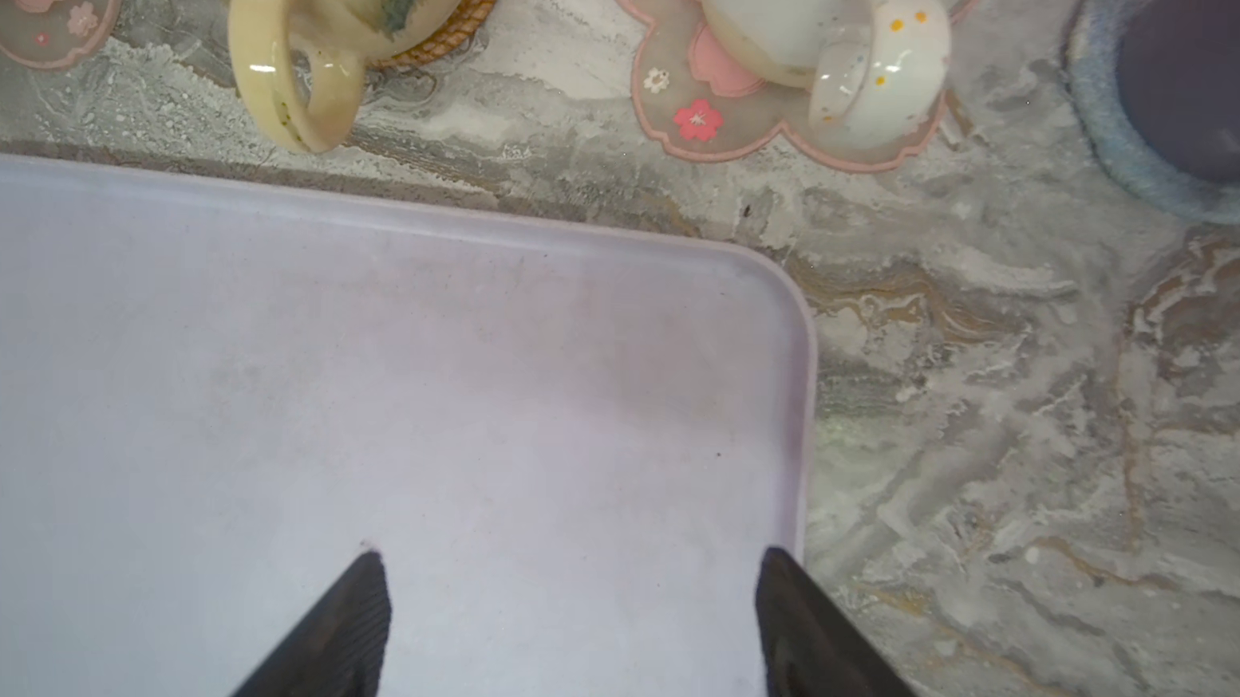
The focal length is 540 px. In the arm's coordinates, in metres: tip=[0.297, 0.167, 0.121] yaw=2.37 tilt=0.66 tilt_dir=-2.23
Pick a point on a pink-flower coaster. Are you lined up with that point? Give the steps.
Pink-flower coaster: pixel (709, 109)
Spot straight below the gripper: (591, 484)
Error right in the image ≈ 0.047 m
Error up in the image ≈ 0.135 m
Image right, in the arm's axes = (cos(yaw), sin(yaw)) = (cos(2.37), sin(2.37)) = (-0.717, 0.697)
Image up, in the arm's axes = (-sin(yaw), cos(yaw)) = (-0.697, -0.717)
Move = error right × image right + error up × image up = 0.047 × (-0.717, 0.697) + 0.135 × (-0.697, -0.717) = (-0.128, -0.064) m
Goal = tip + move = (0.297, 0.167) + (-0.128, -0.064) = (0.169, 0.103) m
Distance to move = √((-0.128)² + (-0.064)²) = 0.143 m
Lined up (within 0.02 m)? 0.143 ≥ 0.02, so no
